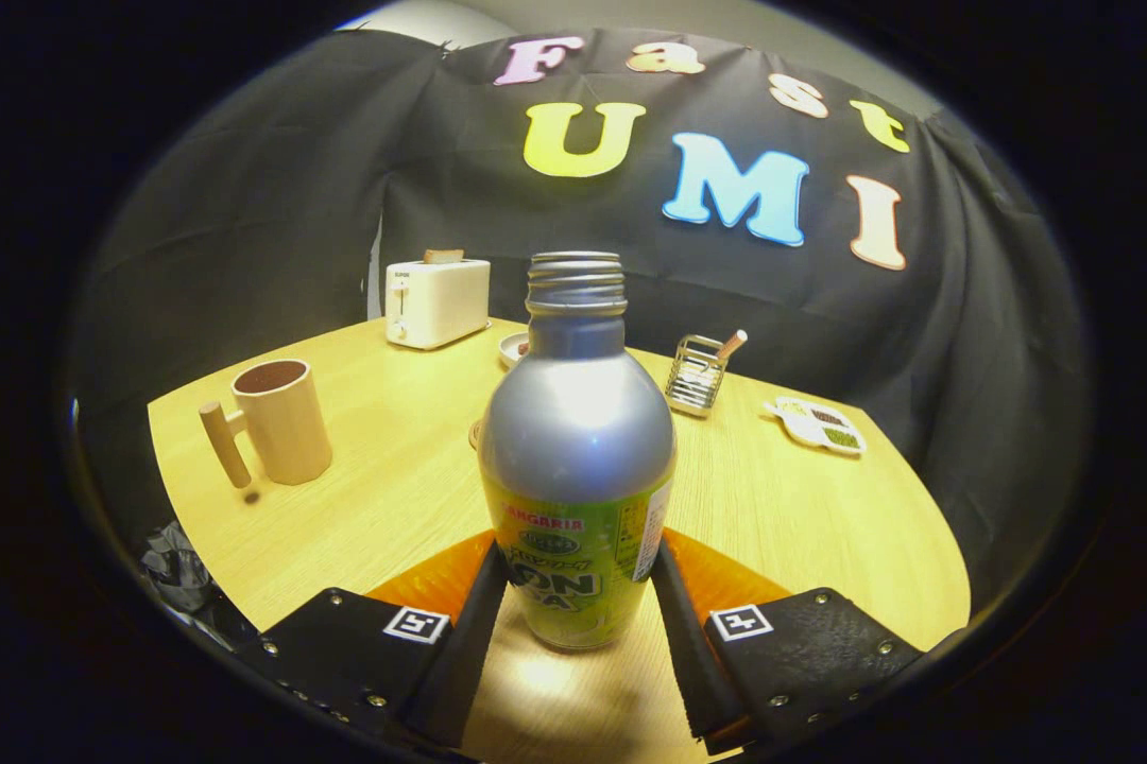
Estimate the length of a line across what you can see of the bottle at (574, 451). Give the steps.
Real size ≈ 5.5 cm
Edge pixels: (479, 451), (674, 451)
Size in pixels = 674 - 479 = 195 px
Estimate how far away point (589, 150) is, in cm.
65.4
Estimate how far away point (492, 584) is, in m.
0.104
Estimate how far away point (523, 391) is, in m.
0.090
